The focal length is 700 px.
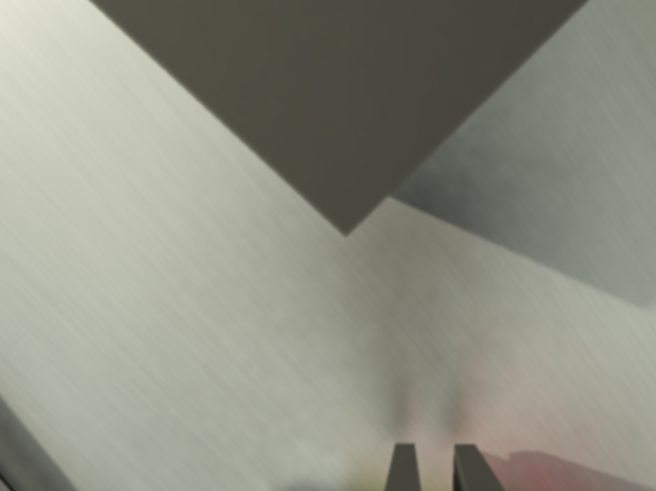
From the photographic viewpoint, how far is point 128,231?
114mm

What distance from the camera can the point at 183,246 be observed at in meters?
0.114

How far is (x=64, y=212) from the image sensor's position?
0.373 feet

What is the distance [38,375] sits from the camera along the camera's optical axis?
12.4 centimetres

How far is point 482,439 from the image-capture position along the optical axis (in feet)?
0.402

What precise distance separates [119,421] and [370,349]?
47 mm

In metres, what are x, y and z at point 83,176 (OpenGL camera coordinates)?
(-0.038, 0.011, -0.112)

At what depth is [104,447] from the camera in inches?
5.05

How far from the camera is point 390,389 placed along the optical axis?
12.0 cm

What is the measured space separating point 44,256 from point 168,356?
2.6cm

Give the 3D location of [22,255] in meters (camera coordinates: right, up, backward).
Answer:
(-0.050, -0.002, -0.117)

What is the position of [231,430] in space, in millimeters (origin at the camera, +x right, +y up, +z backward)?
(-17, -33, -125)

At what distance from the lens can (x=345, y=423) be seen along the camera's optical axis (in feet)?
0.405

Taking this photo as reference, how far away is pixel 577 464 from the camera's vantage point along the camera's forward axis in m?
0.123
